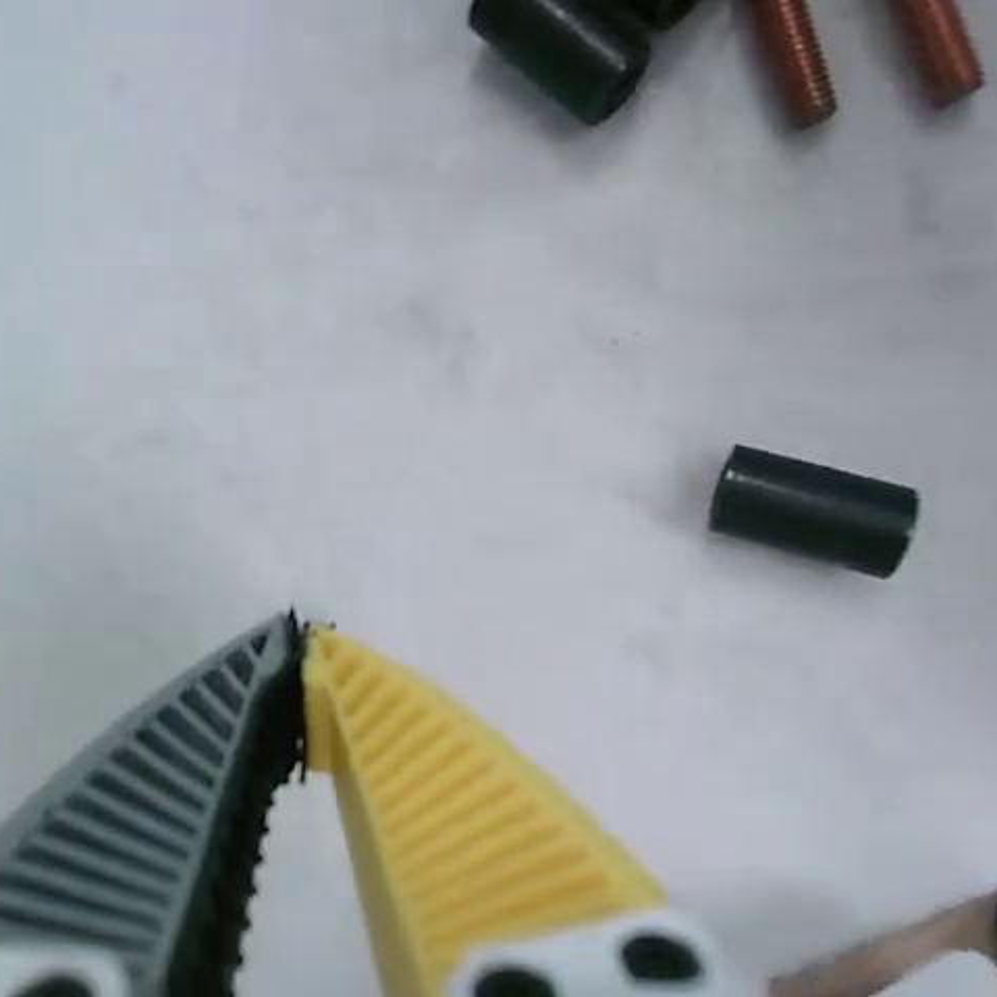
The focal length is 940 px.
Operator: Camera distance of the lone black sleeve? Roughly is fine.
Robot: 17 centimeters
Operator: For the lone black sleeve, is its width over 3.4 centimeters?
Robot: no
